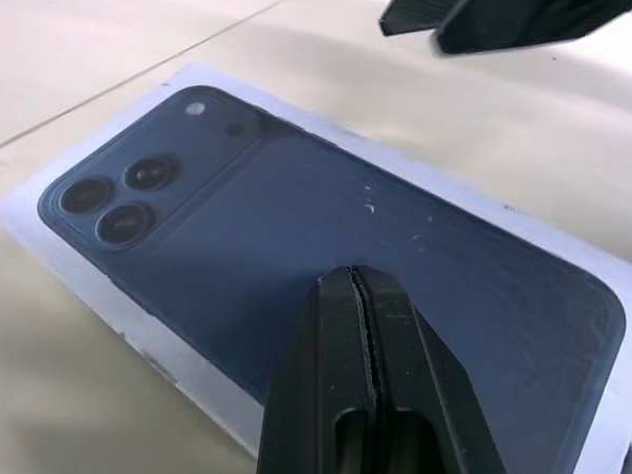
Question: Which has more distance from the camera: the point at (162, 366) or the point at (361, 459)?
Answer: The point at (162, 366)

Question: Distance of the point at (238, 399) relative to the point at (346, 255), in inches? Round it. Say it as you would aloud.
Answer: Two inches

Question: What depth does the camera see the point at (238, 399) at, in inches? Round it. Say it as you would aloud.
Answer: Four inches

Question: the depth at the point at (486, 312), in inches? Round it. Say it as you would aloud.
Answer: Four inches

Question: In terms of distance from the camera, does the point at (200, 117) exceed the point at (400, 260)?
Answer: Yes

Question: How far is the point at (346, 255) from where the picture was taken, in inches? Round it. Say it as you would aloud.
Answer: Four inches

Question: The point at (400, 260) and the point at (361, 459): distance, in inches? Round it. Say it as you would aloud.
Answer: Two inches

